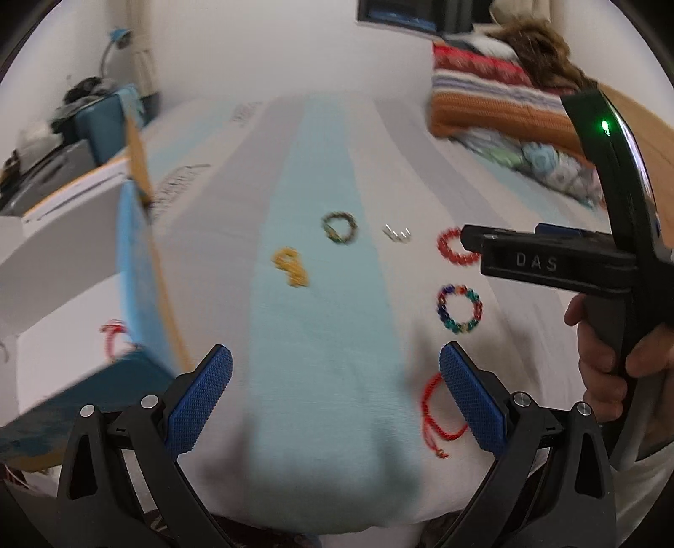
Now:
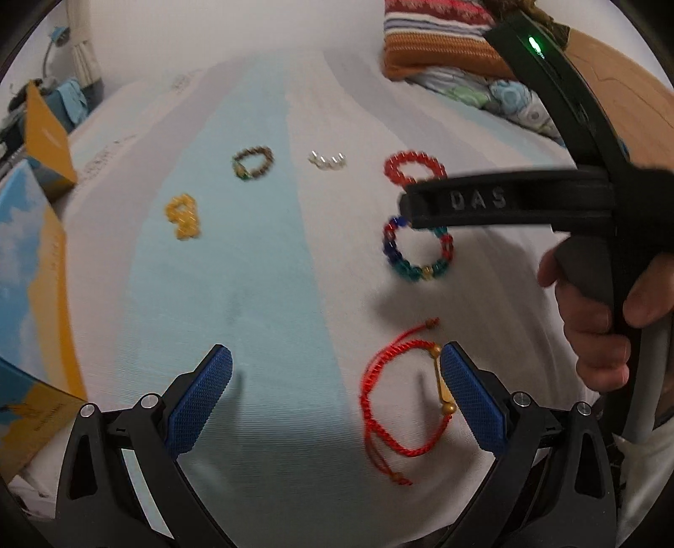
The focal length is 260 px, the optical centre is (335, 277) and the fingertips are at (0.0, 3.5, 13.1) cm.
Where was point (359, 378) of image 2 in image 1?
[420, 391]
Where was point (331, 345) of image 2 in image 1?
[405, 371]
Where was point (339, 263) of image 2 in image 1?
[410, 318]
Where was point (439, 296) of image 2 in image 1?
[470, 344]
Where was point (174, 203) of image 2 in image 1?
[280, 253]
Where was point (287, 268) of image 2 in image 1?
[377, 319]
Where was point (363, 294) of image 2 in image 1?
[424, 340]
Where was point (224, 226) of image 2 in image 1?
[328, 281]
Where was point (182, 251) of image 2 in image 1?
[296, 296]
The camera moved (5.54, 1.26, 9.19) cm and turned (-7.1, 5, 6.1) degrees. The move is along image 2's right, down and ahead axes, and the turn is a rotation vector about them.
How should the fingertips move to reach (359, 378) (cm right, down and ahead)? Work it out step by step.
Same point in image 1: (420, 391)
Lens distortion: too large to triangulate
Depth by eye ≈ 13.7 cm
Right of the camera ≈ 1.3 cm
Down from the camera ≈ 5.7 cm
From the fingertips = (right, down, depth) - fingertips = (1.3, 5.7, 13.7) - (0.0, 3.5, 13.1) = (1.3, 2.2, 0.6) cm
Would the fingertips close on that exact spot? no
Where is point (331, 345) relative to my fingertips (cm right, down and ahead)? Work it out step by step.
Same point in image 1: (405, 371)
Lens distortion: too large to triangulate
Depth by eye ≈ 14.8 cm
Right of the camera = (x - centre x) * depth / focal length = (331 - 335) * 14.8 / 260 = -0.2 cm
Down from the camera = (y - centre y) * depth / focal length = (345 - 277) * 14.8 / 260 = 3.9 cm
From the fingertips = (right, down, depth) - fingertips = (-0.2, 3.9, 14.8) - (0.0, 3.5, 13.1) = (-0.2, 0.4, 1.7) cm
Would the fingertips close on that exact spot? no
